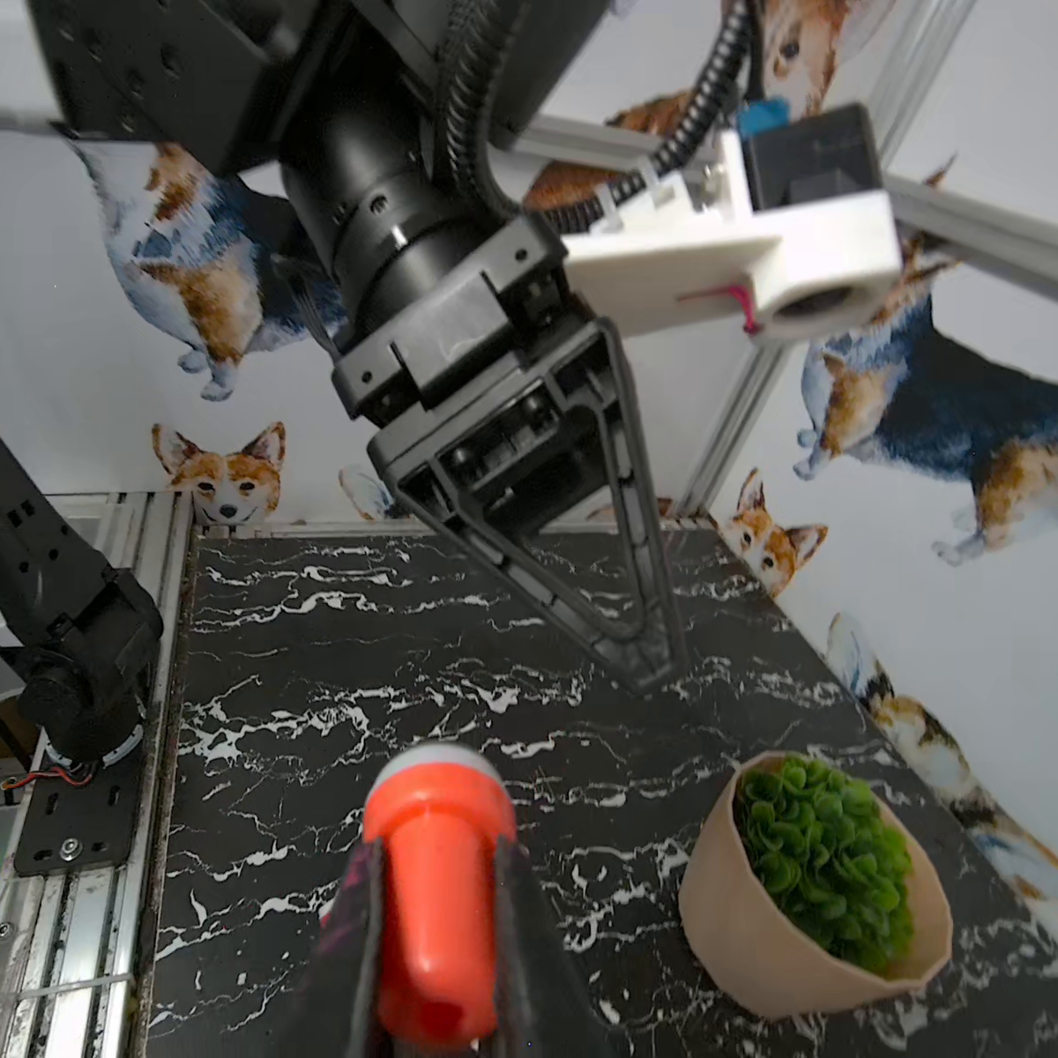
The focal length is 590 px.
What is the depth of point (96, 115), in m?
0.181
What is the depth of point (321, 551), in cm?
67.7
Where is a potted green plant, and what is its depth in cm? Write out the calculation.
Location: (813, 897)
Edge pixels: (710, 975), (898, 821)
Size in pixels = sqrt((898 - 710)**2 + (975 - 821)**2) = 243 px
Actual size ~ 16.1 cm
Depth = focal length * actual size / size in pixels = 590 * 16.1 / 243 = 39.1 cm
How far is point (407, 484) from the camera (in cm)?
15.0
